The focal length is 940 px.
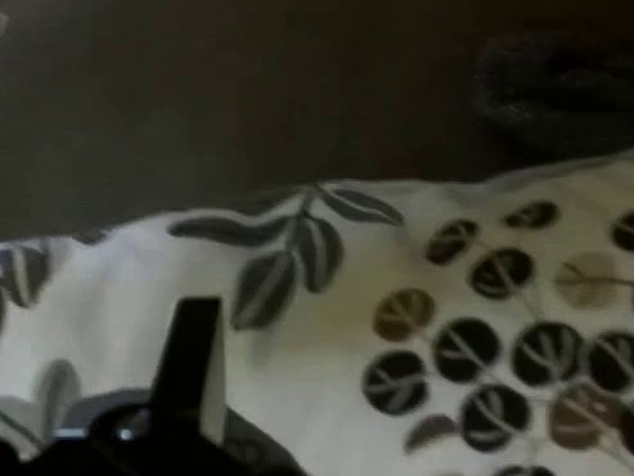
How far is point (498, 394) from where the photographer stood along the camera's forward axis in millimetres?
290

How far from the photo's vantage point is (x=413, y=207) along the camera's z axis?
347mm

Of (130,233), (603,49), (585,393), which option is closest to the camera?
(585,393)

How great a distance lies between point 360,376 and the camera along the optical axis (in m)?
0.30

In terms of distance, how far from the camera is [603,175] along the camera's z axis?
322 mm

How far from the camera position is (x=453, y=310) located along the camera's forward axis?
11.89 inches

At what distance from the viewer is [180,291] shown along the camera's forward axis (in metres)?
0.33

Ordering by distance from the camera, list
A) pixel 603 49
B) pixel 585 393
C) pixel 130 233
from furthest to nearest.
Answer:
pixel 603 49
pixel 130 233
pixel 585 393

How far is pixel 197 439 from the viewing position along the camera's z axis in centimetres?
11.5

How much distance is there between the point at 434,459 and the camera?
29.4 centimetres

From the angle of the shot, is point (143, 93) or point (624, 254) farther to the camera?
point (143, 93)

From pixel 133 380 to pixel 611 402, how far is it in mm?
155

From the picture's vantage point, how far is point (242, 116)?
1.661 ft

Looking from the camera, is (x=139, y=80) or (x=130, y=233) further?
(x=139, y=80)

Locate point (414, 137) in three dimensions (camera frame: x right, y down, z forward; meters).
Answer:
(0.053, -0.056, 0.517)

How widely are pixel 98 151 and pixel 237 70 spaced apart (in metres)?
0.09

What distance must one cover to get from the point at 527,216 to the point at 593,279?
3.5 centimetres

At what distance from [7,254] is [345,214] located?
12.7 centimetres

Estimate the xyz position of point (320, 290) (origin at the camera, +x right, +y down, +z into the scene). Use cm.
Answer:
(0.1, 1.8, 32.1)

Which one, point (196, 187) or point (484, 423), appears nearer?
point (484, 423)

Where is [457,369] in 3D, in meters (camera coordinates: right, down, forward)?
(0.043, 0.041, 0.295)

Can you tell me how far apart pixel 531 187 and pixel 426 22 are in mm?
186

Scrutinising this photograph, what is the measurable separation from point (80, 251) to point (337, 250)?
0.316 ft
